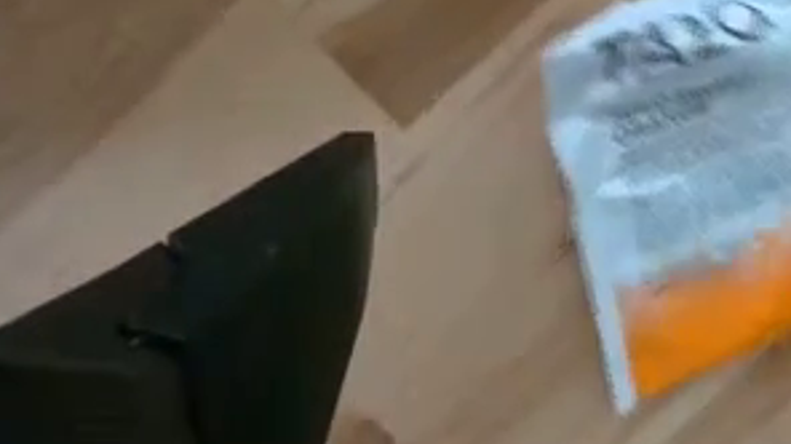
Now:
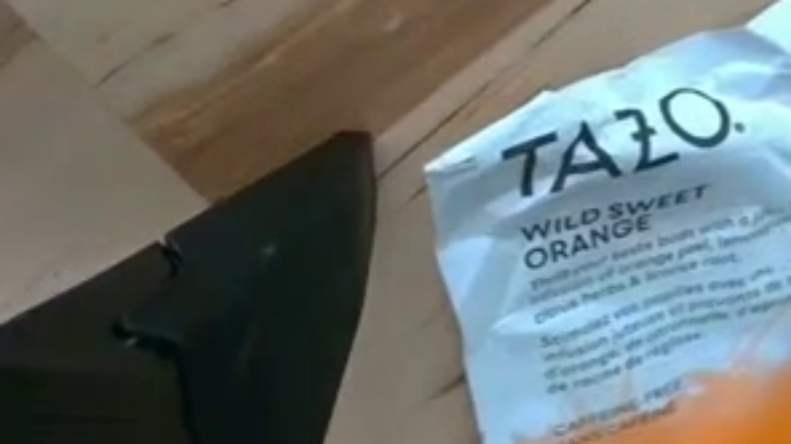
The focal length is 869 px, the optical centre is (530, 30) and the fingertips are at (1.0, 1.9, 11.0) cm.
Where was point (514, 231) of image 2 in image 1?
[604, 112]
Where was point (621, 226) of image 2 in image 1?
[684, 107]
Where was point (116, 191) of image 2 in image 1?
[312, 93]
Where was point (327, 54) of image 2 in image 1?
out of view
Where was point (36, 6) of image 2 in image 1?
out of view
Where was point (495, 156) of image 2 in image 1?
[589, 51]
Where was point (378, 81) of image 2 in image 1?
out of view
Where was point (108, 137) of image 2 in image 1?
[306, 54]
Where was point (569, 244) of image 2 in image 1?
[646, 123]
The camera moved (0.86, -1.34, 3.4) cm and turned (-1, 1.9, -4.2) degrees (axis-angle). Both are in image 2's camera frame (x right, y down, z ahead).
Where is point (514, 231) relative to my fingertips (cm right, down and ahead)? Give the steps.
In image 1: (604, 112)
Lens distortion: small
Without the rotation = (604, 112) rotated by (1, -1.9, 4.2) degrees = (569, 101)
Shift in y = 101 - 231 = -130 px
Pixels from centre = 101 - 30 = 71 px
Depth = (focal length * move down - pixels from centre * move ahead) / shift = (869 * (-1.34) - 71 * 3.4) / (-130) = (-1164.46 - 241.4) / (-130) = -1405.86 / (-130) = 10.8 cm
Right of the camera = (x - centre x) * depth / focal length = (514 - 530) * 10.8 / 869 = -0.2 cm
Down from the camera = (y - centre y) * depth / focal length = (231 - 30) * 10.8 / 869 = 2.5 cm
Offset = (right, down, depth) - fingertips = (-0.2, 2.5, 10.8) - (1.0, 1.9, 11.0) = (-1.2, 0.6, -0.2) cm
Is that point where the fingertips would close? yes
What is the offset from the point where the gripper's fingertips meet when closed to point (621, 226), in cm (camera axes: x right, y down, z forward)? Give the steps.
In image 1: (684, 107)
Lens distortion: small
Without the rotation = (684, 107) rotated by (1, -1.9, 4.2) degrees = (649, 101)
Shift in y = 101 - 226 = -125 px
Pixels from centre = 101 - 30 = 71 px
Depth = (focal length * move down - pixels from centre * move ahead) / shift = (869 * (-1.34) - 71 * 3.4) / (-125) = (-1164.46 - 241.4) / (-125) = -1405.86 / (-125) = 11.2 cm
Right of the camera = (x - centre x) * depth / focal length = (621 - 530) * 11.2 / 869 = 1.2 cm
Down from the camera = (y - centre y) * depth / focal length = (226 - 30) * 11.2 / 869 = 2.5 cm
Offset = (right, down, depth) - fingertips = (1.2, 2.5, 11.2) - (1.0, 1.9, 11.0) = (0.2, 0.6, 0.2) cm
Is that point where the fingertips would close? yes
